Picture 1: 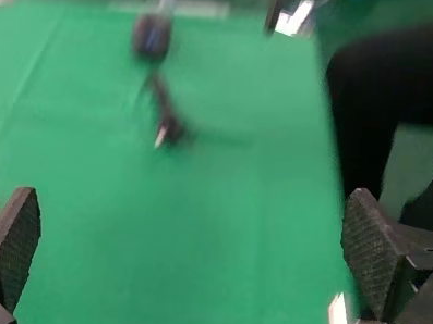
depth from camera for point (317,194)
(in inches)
roughly 25.5 in
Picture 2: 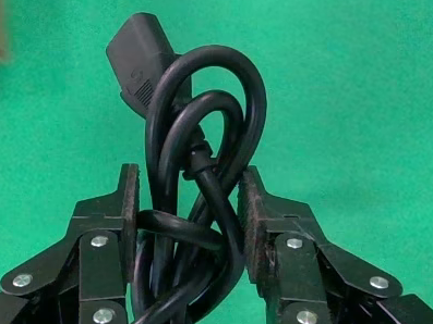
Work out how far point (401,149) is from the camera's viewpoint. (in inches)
roughly 11.4 in
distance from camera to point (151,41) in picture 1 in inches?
roughly 31.4 in
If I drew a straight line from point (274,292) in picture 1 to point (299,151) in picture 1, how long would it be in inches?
roughly 9.3 in
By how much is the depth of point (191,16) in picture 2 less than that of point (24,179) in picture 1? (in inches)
11.4 in
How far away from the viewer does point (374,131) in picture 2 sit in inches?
roughly 11.4 in
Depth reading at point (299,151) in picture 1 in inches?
roughly 27.5 in
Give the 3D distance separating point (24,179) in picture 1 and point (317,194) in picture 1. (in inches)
roughly 15.2 in
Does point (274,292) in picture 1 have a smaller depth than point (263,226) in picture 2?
no
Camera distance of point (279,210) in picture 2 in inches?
roughly 5.6 in
